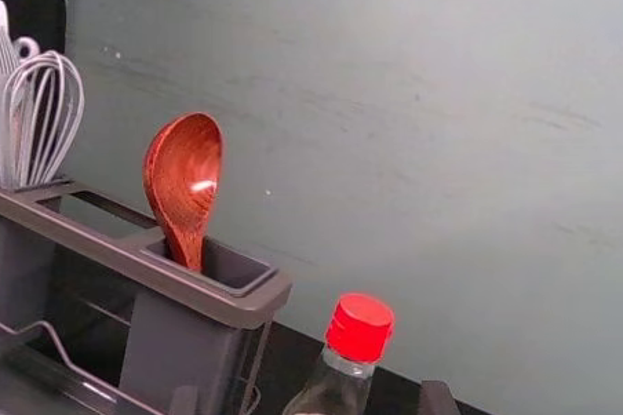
Operator: I'm curious how wide the red cap is.
Robot: My estimate is 0.029 m.
Operator: Please report the distance between the lens and the red cap.
Robot: Its depth is about 0.260 m.
